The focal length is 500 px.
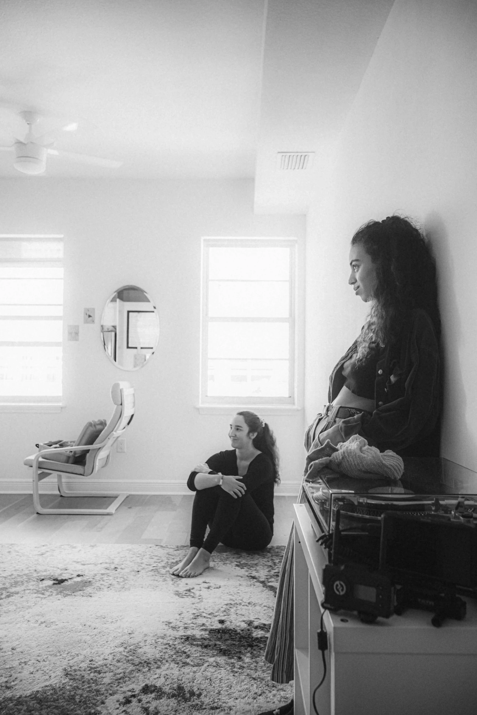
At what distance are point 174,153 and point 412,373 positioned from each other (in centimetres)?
335

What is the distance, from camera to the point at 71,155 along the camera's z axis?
3434mm

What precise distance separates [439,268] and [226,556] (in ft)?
6.78

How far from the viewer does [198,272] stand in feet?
15.5

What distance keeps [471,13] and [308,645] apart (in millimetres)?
1697

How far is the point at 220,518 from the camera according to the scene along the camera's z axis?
2.77 meters

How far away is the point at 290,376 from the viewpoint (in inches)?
189

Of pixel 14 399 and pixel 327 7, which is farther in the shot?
pixel 14 399

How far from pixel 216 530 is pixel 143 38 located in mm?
2689

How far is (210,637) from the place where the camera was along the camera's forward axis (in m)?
1.92

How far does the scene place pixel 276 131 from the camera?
310 cm

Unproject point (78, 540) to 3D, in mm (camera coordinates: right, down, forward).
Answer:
(-1029, 1181, 3209)

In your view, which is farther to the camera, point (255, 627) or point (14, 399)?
point (14, 399)

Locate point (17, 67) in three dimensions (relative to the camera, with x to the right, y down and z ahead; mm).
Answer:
(-1314, -1724, 2957)

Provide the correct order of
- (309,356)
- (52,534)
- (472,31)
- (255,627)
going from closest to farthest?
(472,31) → (255,627) → (52,534) → (309,356)

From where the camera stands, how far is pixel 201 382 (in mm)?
4758

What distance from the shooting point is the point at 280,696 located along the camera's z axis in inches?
60.9

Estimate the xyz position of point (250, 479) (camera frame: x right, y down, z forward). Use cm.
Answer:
(7, 72, 294)

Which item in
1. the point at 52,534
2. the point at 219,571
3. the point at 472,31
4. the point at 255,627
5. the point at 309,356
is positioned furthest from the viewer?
the point at 309,356

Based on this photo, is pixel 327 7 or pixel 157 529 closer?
pixel 327 7

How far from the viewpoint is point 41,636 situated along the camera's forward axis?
1926 mm

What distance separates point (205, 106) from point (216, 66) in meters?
0.47

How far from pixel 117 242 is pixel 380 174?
3082 millimetres
